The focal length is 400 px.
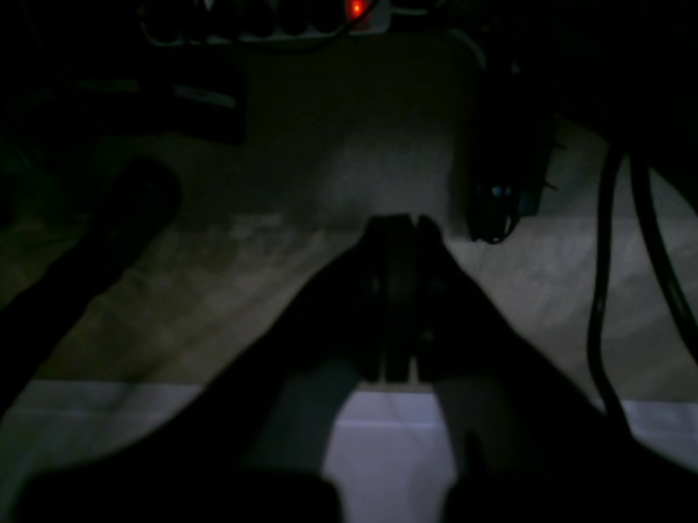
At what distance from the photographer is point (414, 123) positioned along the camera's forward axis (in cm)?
65.1

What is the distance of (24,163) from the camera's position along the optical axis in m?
0.740

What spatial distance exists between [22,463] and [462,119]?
1424 mm

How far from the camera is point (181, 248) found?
2.925 feet

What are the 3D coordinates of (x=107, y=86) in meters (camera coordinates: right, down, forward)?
(-0.358, -0.264, 0.634)

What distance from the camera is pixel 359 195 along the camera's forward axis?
0.750 meters

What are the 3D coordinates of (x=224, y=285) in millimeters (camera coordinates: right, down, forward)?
(-283, 55, 947)

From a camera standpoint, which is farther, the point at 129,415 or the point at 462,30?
the point at 129,415

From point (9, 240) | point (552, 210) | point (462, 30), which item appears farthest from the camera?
point (9, 240)

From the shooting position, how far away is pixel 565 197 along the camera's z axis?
0.702 m

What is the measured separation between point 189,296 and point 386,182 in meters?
0.565

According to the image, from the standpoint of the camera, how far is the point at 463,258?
0.817m

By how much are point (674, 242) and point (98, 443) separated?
5.089 ft

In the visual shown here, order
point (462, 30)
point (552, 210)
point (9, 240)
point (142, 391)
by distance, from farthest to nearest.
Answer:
point (142, 391), point (9, 240), point (552, 210), point (462, 30)

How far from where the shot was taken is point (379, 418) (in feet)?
3.810

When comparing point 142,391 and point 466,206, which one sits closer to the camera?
point 466,206

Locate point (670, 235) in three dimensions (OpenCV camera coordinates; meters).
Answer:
(0.692, -0.056, 0.776)

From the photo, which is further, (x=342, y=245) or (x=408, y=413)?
(x=408, y=413)

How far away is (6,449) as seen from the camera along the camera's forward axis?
3.863 ft

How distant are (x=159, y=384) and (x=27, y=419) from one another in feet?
1.167

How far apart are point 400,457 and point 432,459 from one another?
0.307ft

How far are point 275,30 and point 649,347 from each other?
1153 millimetres

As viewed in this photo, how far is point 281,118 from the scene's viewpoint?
681mm
